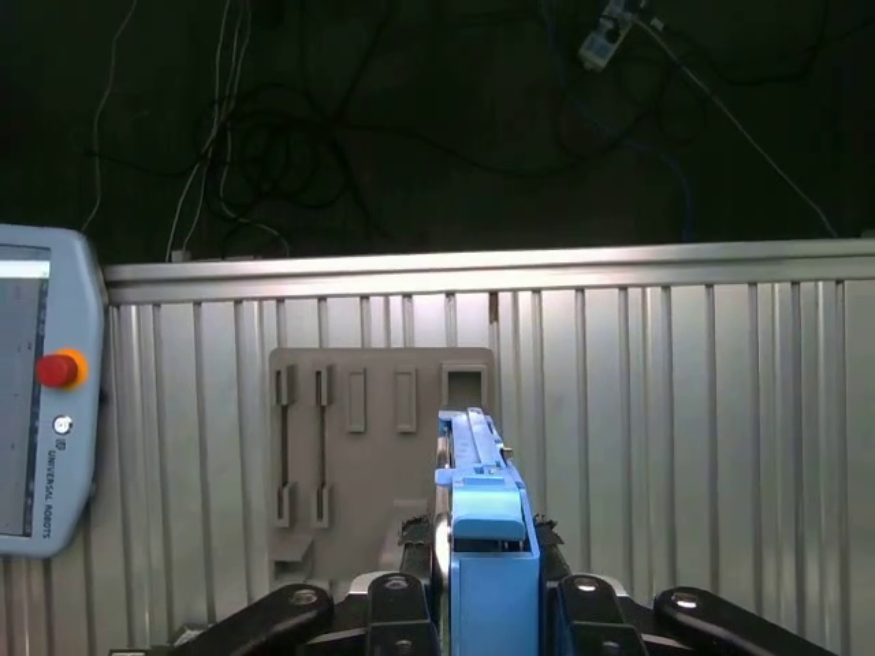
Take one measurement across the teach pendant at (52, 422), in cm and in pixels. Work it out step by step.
Actual size: about 29.0 cm
Edges: (52, 228), (52, 554)
Apparent size = 554 - 228 = 326 px
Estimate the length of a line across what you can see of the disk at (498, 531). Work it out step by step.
Actual size: about 2.6 cm
Edges: (435, 531), (536, 531)
Apparent size = 536 - 435 = 101 px
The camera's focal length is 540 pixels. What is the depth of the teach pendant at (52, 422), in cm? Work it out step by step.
Depth = focal length * actual size / apparent size = 540 * 29.0 / 326 = 48.0 cm
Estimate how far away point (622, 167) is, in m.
1.32
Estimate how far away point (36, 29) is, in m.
1.37
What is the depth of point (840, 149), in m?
1.30
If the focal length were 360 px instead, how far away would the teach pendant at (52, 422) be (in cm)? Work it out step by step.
Depth = focal length * actual size / apparent size = 360 * 29.0 / 326 = 32.0 cm
